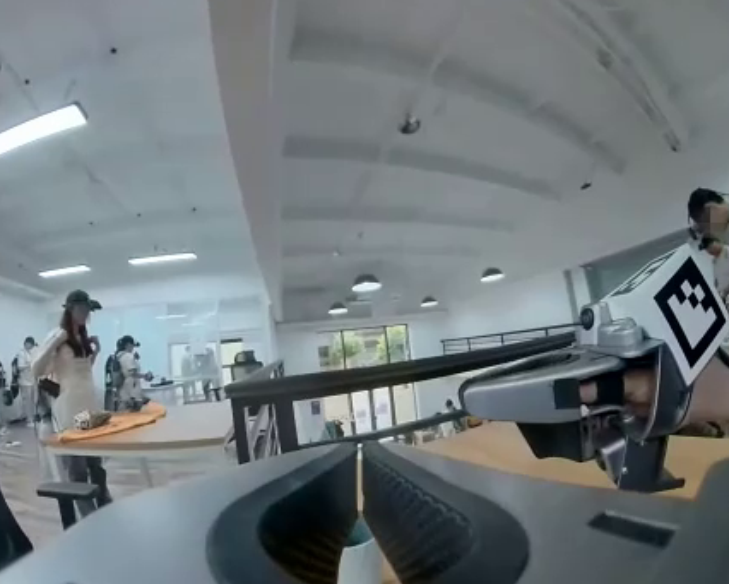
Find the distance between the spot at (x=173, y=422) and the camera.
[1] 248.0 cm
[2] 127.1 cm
[2]
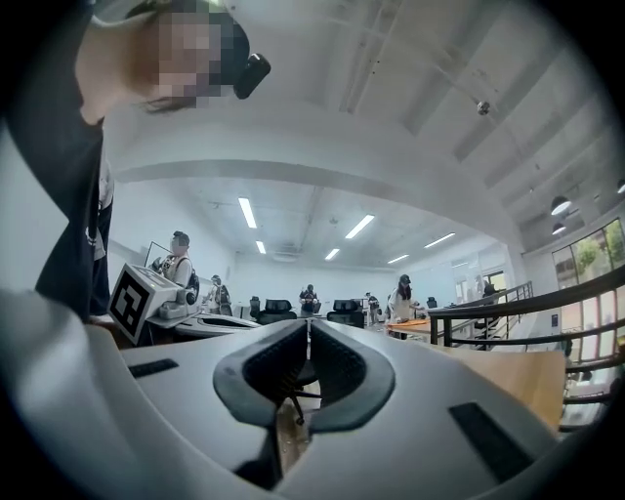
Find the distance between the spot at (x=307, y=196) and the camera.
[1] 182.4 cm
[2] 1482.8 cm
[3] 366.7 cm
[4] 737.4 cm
[3]
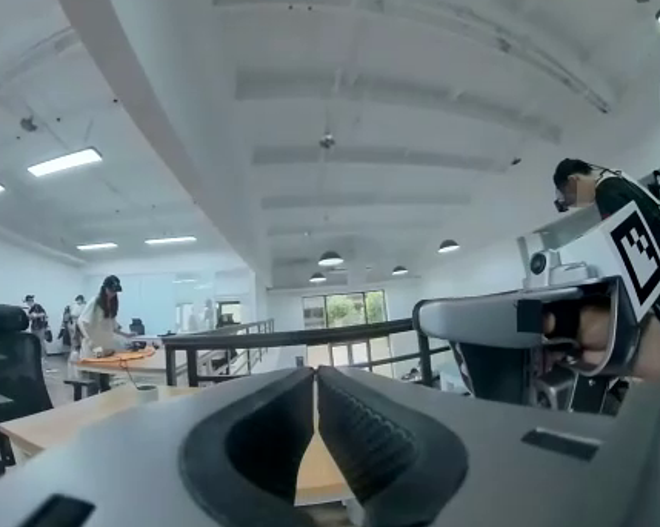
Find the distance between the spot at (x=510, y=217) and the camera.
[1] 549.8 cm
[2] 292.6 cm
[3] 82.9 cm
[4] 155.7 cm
[1]
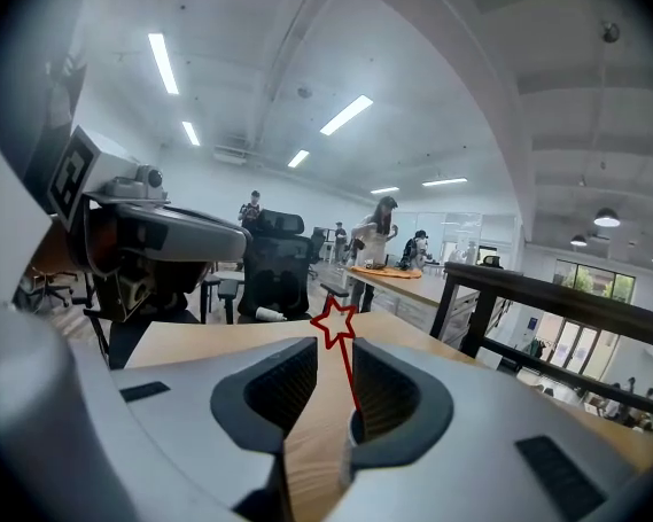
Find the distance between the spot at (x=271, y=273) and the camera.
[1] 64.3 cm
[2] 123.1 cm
[2]
